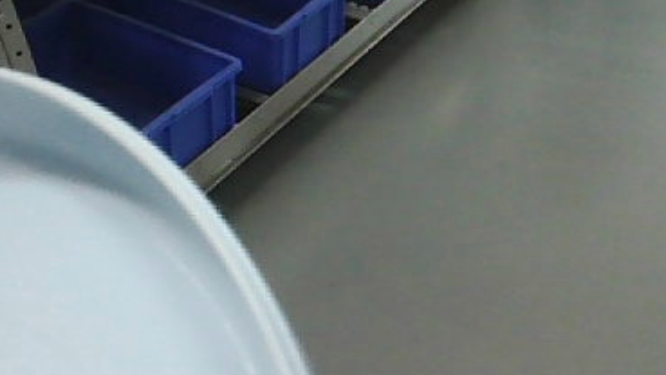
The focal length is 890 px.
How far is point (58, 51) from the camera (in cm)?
154.2
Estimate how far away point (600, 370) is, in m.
1.610
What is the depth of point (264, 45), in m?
1.520
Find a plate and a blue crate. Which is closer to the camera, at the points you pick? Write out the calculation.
Plate: at (33, 357), depth ≈ 19.3 cm
Blue crate: at (168, 83), depth ≈ 149.1 cm
Comparison: 19.3 < 149.1
Closer to the camera: plate
